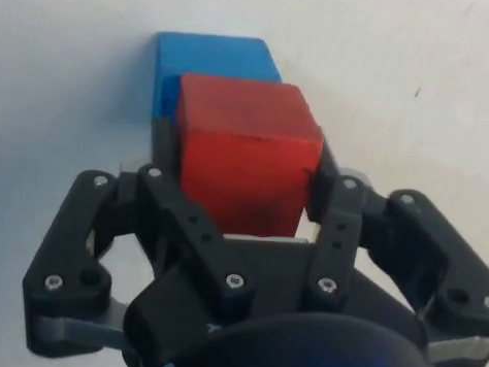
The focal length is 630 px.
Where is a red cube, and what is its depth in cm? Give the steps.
Pixel: (252, 134)
Opposite edges: (181, 150), (317, 164)
Size in pixels = √((317 − 181)² + (164 − 150)²) = 137 px
True size ≈ 4.6 cm
Depth = focal length × true size / size in pixels = 630 × 4.6 / 137 = 21.2 cm
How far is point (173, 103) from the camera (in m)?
0.262
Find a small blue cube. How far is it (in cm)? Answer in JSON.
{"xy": [183, 54], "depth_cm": 27.4}
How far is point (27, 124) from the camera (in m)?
0.322
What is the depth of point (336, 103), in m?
0.318
